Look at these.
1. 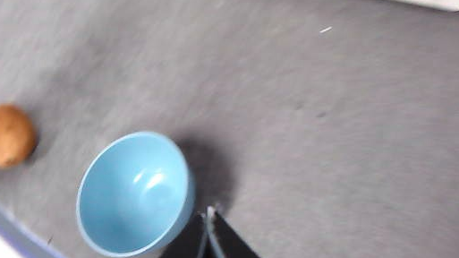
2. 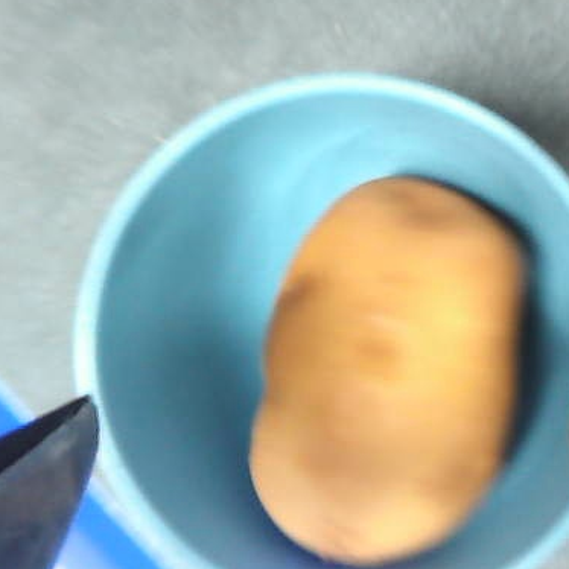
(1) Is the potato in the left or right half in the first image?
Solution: left
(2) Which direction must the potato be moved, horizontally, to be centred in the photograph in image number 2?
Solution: left
